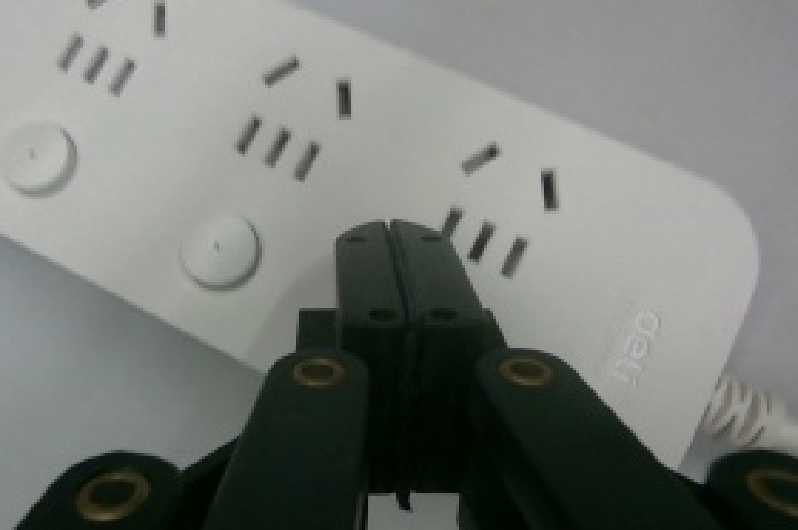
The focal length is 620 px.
Input: Do you know how wide the round button is (millimeters)?
Output: 14
Input: What is the depth value of the round button (millimeters)?
Output: 113
